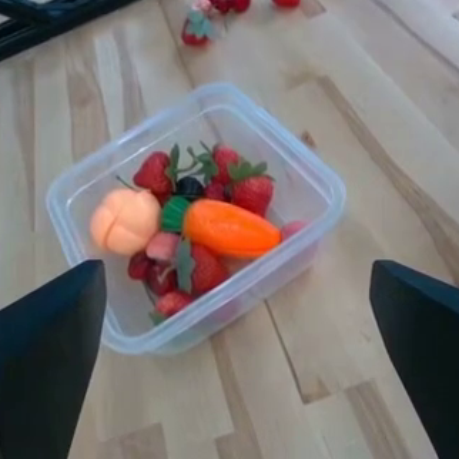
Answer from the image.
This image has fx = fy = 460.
the round peach fruit at (126, 215)_width = 5.1 cm
